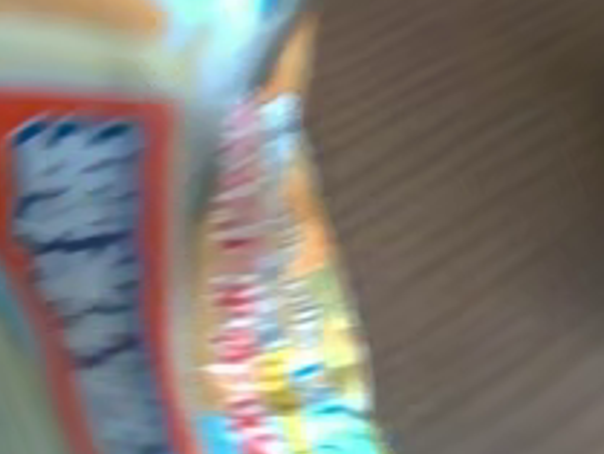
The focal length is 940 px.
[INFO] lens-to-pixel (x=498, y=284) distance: 22.1cm.
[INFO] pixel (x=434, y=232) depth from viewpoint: 21.4cm.
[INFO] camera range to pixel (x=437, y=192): 21.6cm.
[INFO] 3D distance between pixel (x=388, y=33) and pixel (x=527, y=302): 7.1cm.
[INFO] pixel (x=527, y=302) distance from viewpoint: 22.4cm.
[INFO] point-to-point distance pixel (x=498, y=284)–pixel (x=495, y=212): 1.7cm.
